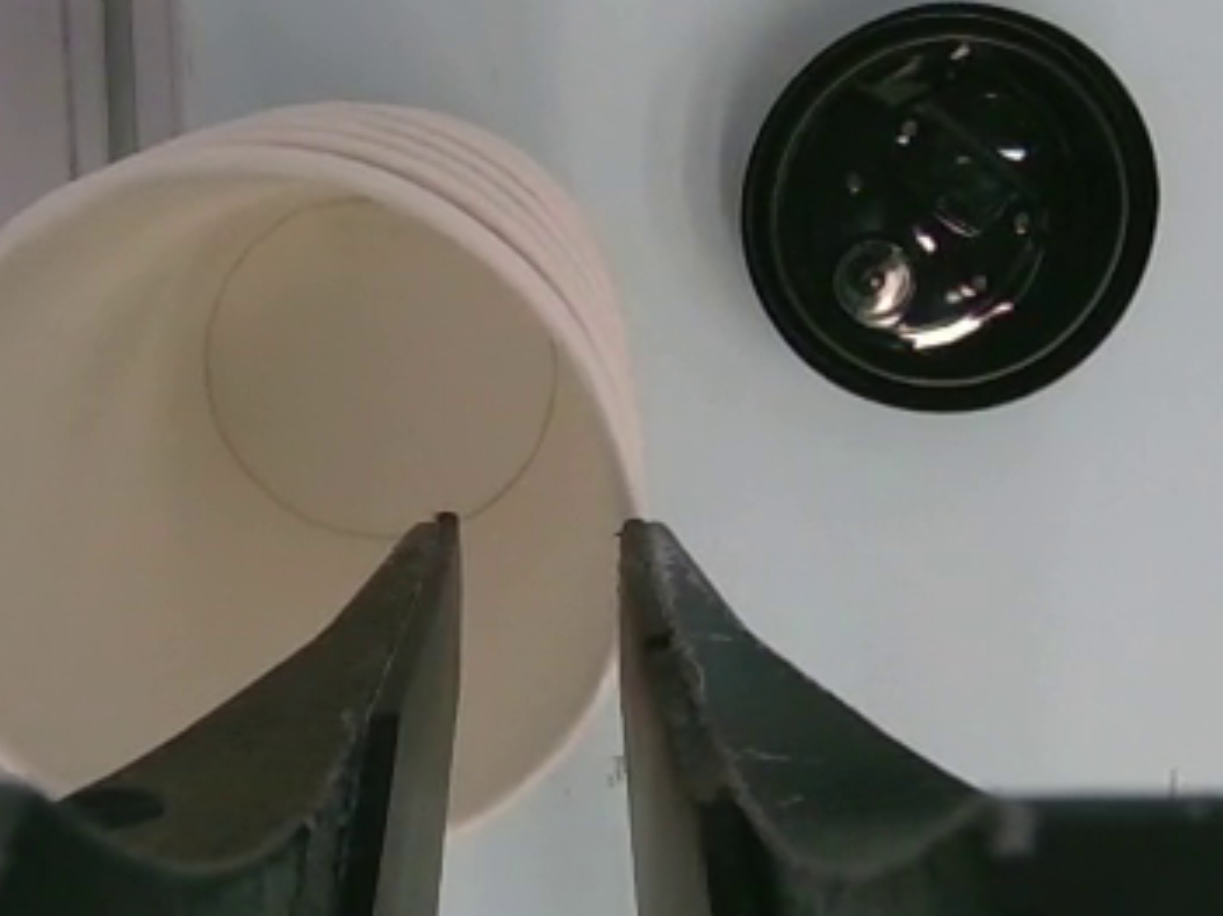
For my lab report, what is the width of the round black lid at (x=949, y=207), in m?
about 0.09 m
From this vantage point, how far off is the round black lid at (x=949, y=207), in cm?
about 31 cm
